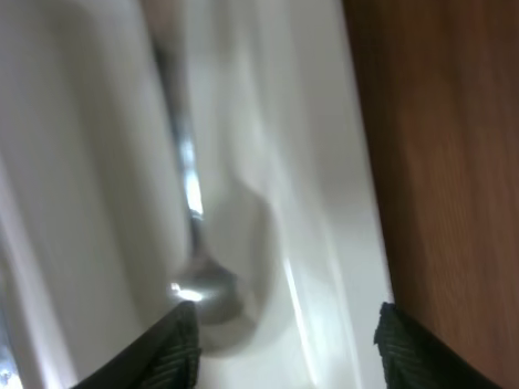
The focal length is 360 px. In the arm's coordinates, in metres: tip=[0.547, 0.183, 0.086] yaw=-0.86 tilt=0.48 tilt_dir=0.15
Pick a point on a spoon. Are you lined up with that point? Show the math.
Spoon: at (207, 284)
Where the gripper would land: (240, 255)
Gap right in the image ≈ -0.015 m
Gap up in the image ≈ -0.013 m
Image right, in the arm's axes = (cos(yaw), sin(yaw)) = (cos(-0.86), sin(-0.86)) = (0.652, -0.758)
Image up, in the arm's axes = (-sin(yaw), cos(yaw)) = (0.758, 0.652)
Move = gap right · image right + gap up · image up = -0.015 · (0.652, -0.758) + (-0.013) · (0.758, 0.652) = (-0.020, 0.003) m
New position = tip + move = (0.547, 0.183) + (-0.020, 0.003) = (0.527, 0.186) m
Distance to move = √((-0.020)² + 0.003²) = 0.02022 m
Lined up (within 0.02 m)? 0.02022 ≥ 0.02, so no
